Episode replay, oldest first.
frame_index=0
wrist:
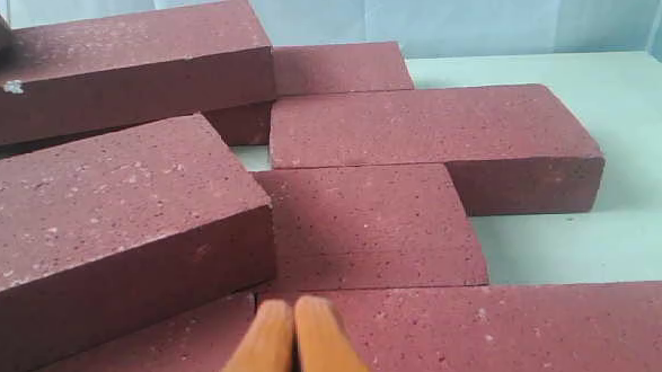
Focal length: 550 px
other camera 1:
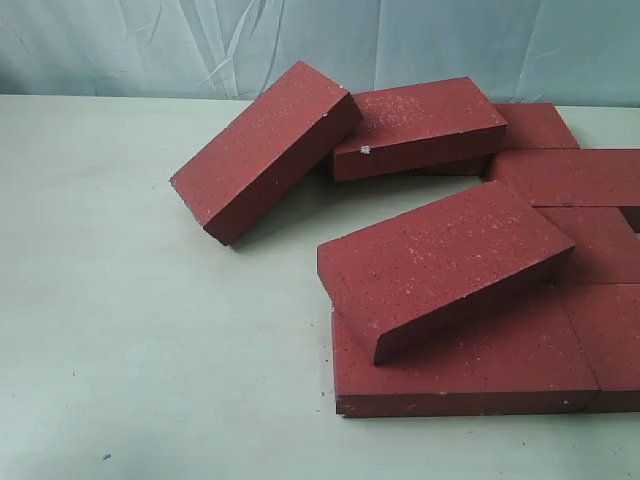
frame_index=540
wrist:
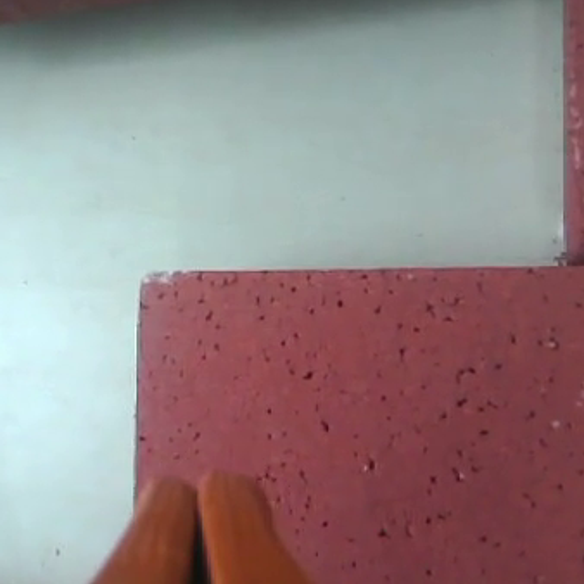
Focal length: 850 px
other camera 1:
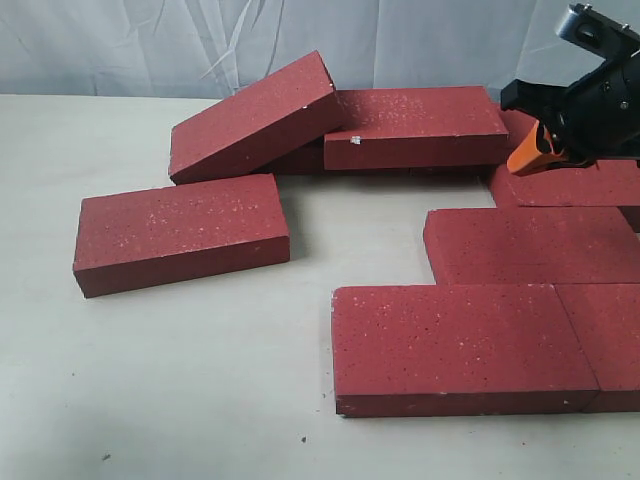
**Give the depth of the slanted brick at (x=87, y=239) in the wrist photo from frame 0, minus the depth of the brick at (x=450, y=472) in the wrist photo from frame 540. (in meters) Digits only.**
0.045

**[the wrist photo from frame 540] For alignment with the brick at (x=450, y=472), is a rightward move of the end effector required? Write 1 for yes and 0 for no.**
1

